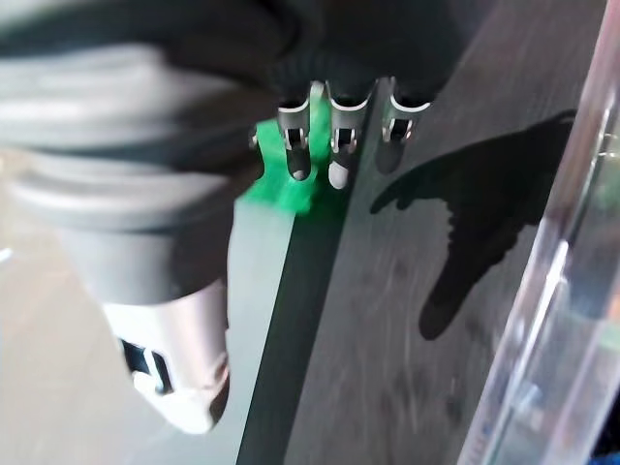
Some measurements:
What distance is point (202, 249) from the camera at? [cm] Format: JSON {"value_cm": 6.1}
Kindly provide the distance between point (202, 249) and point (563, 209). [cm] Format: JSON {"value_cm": 16.1}
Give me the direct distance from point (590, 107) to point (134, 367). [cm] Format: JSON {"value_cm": 20.1}
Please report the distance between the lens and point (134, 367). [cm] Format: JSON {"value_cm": 7.3}
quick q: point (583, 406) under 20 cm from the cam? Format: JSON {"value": true}
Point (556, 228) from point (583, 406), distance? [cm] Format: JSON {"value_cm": 7.6}
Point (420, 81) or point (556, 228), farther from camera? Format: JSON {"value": "point (556, 228)"}
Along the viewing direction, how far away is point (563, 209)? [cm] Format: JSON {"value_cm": 13.9}
